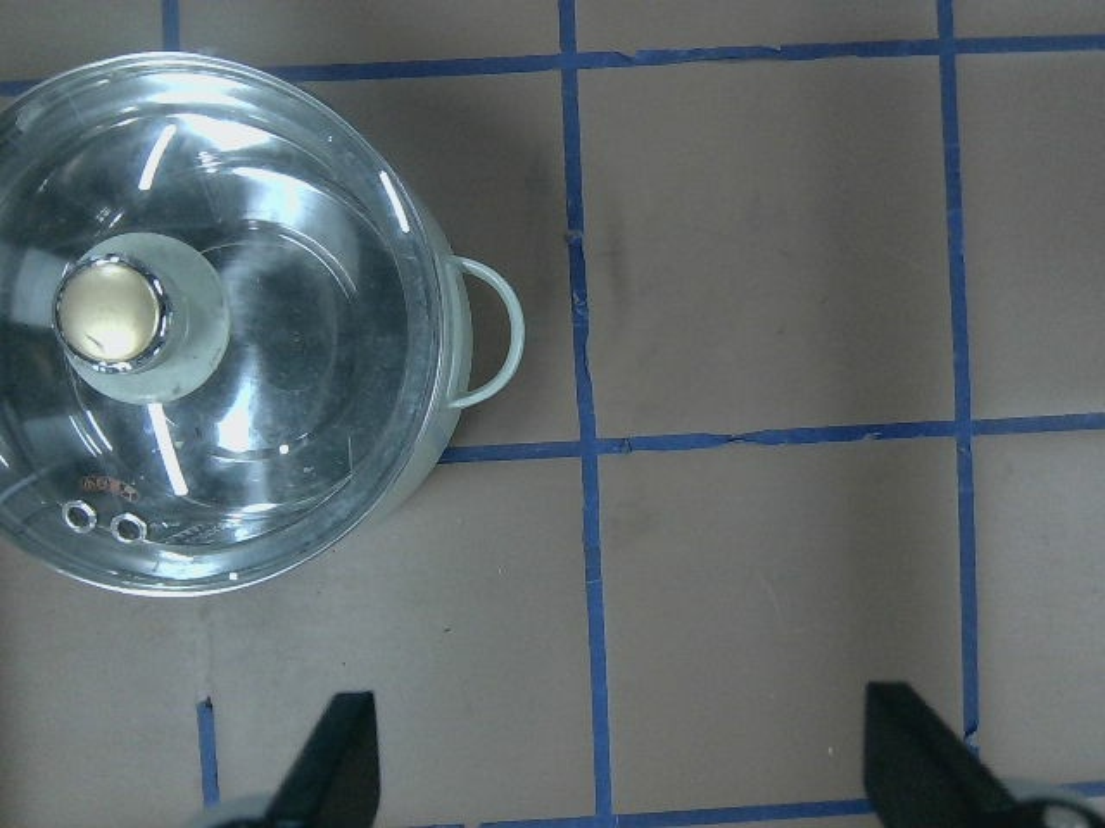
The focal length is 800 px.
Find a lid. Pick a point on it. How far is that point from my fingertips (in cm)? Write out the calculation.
Where the fingertips would meet: pixel (615, 702), depth ≈ 16.0 cm
Lid: pixel (296, 432), depth ≈ 43.3 cm
Ahead = object depth - fingertip depth = 43.3 - 16.0 = 27.3 cm
Right of the fingertips ≈ -15.2 cm
Down from the fingertips ≈ -4.8 cm
Straight-line distance = sqrt(ahead^2 + right^2 + down^2) = sqrt(27.3^2 + (-15.2)^2 + (-4.8)^2) = 31.6 cm
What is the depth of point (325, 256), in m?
0.429
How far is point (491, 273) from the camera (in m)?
0.373
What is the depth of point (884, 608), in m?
0.505
